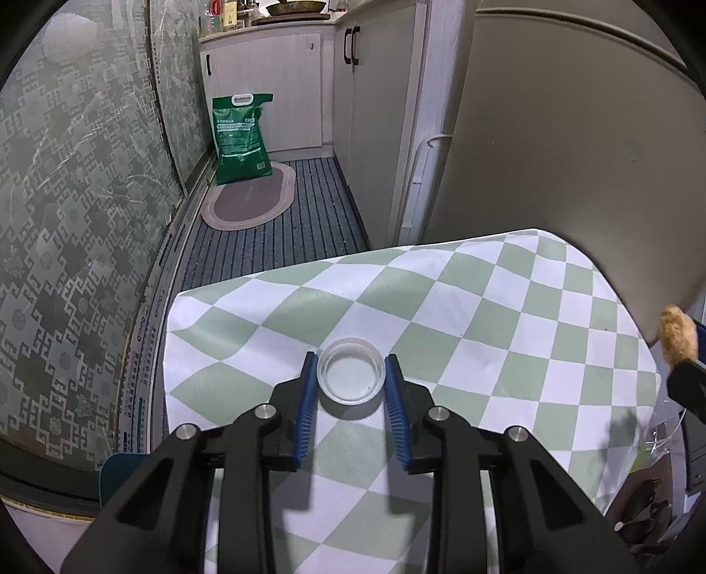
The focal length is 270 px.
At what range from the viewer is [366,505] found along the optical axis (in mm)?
83

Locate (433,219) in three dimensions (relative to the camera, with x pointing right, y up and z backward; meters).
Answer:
(0.165, 0.147, -0.510)

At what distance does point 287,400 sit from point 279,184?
45.34 inches

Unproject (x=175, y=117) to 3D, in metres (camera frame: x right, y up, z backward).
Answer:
(-0.657, 0.658, -0.696)

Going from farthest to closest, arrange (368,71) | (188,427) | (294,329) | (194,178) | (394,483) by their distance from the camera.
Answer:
(194,178) > (368,71) > (294,329) > (394,483) > (188,427)

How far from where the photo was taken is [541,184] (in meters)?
0.223

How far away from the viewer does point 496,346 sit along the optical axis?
132 millimetres

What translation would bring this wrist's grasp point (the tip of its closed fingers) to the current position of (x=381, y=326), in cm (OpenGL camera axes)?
(1.6, 1.8, -0.4)

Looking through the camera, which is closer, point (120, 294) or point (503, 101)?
point (503, 101)

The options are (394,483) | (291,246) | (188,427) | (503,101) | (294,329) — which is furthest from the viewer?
(291,246)

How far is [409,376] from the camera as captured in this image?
4.82 inches

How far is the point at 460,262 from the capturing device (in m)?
0.160

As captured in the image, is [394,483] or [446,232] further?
[446,232]

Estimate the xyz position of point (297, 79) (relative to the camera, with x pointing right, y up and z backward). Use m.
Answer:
(-0.232, 0.935, -0.902)

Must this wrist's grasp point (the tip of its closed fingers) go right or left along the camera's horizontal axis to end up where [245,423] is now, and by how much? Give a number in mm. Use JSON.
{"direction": "left", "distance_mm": 31}

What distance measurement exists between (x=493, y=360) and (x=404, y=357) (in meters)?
0.050

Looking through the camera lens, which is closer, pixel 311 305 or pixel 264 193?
pixel 311 305

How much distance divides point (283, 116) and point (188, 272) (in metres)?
0.830

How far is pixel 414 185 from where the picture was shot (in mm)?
479

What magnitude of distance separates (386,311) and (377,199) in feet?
1.810

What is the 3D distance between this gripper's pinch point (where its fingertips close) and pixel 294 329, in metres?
0.032

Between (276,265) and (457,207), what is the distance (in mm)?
541

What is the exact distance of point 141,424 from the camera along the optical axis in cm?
39.3

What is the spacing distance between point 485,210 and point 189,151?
1.131m

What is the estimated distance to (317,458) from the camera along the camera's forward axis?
0.097 m

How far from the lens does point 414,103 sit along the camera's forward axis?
36.2cm

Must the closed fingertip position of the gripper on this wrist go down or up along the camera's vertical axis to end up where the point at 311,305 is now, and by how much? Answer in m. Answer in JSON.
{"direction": "up", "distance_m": 0.028}
